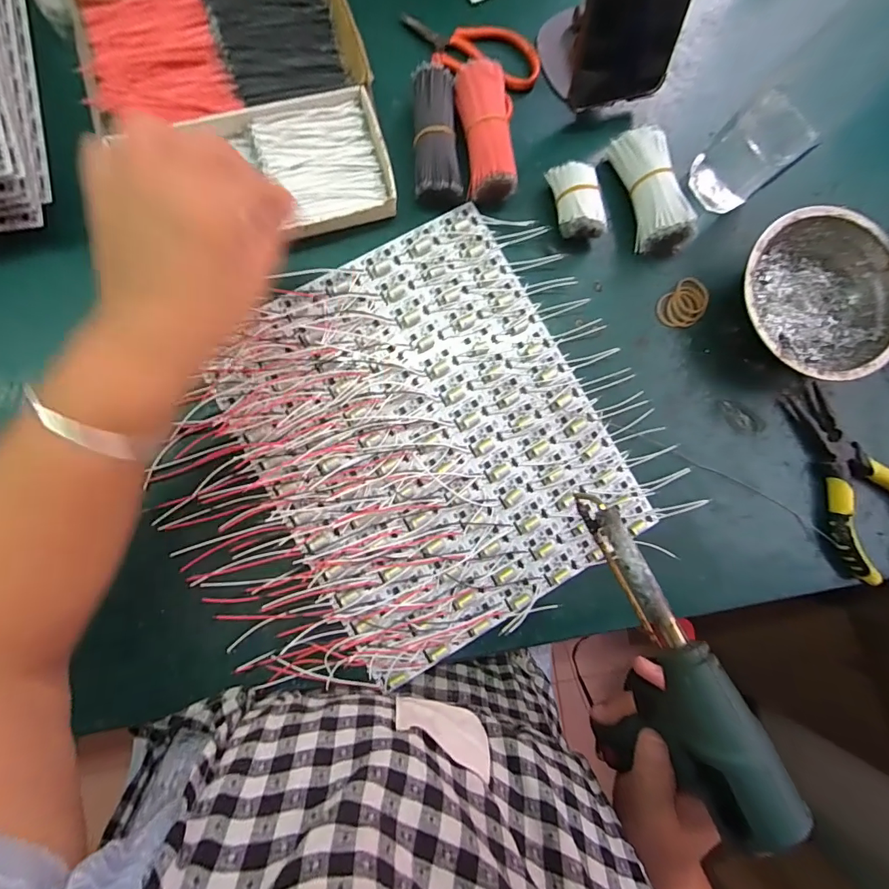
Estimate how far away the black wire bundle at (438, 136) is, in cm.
31.8
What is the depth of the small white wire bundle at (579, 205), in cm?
32.4
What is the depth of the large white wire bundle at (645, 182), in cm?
33.3
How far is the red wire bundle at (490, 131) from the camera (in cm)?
31.9
